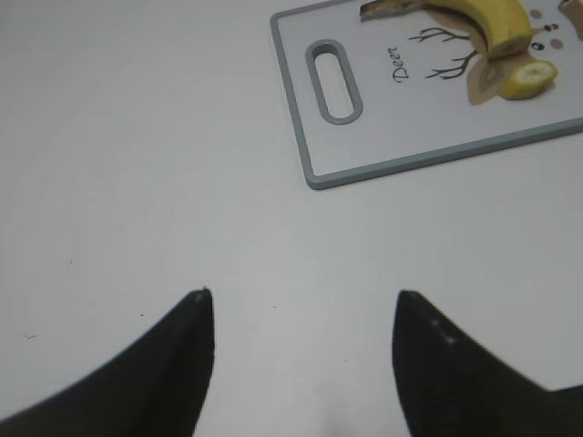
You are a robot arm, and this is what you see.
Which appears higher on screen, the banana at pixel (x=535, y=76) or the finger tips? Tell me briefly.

The banana at pixel (x=535, y=76) is higher in the 2D image.

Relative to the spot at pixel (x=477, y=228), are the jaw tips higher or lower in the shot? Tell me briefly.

In the shot, the jaw tips appear lower than the spot at pixel (x=477, y=228).

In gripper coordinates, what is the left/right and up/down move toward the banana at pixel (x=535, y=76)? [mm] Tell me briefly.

Go 201 mm to the right and 39 mm up.

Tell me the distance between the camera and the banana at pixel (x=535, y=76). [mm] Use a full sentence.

Along the camera's viewing axis, the banana at pixel (x=535, y=76) is 385 mm out.

